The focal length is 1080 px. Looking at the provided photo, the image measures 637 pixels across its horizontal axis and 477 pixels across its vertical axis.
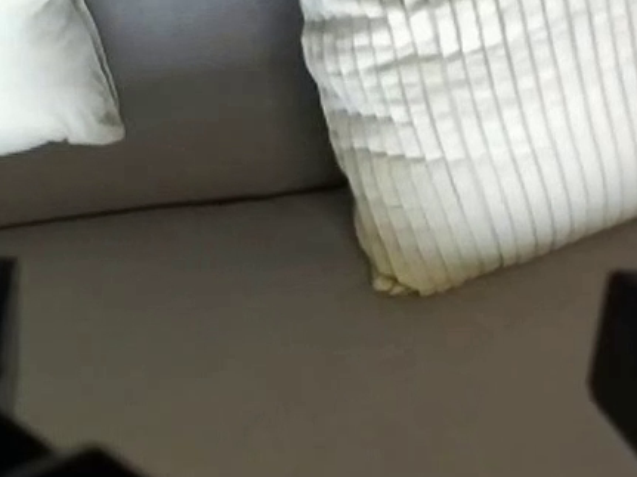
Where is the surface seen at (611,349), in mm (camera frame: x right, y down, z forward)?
(41, 16, 172)

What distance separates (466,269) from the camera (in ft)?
2.684

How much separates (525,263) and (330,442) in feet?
0.704

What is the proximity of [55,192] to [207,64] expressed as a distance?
6.67 inches

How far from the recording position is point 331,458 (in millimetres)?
709

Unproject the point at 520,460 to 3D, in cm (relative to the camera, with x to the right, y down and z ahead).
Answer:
(11.8, 13.4, 70.3)

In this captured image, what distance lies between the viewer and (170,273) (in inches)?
33.56

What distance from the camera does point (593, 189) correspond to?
31.10 inches

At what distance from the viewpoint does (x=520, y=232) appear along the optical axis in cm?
80.2

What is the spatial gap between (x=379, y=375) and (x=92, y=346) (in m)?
0.206

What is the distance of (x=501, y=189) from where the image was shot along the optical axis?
0.779 metres

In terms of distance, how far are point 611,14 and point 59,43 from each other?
0.360 meters

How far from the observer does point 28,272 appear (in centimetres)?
85.7

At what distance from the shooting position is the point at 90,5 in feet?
2.651

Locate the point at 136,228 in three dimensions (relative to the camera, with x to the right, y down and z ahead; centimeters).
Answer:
(-15.1, -0.8, 89.6)

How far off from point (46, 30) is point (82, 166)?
16.9 cm

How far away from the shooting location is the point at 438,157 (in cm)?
76.5

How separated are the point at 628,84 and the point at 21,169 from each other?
0.455 m
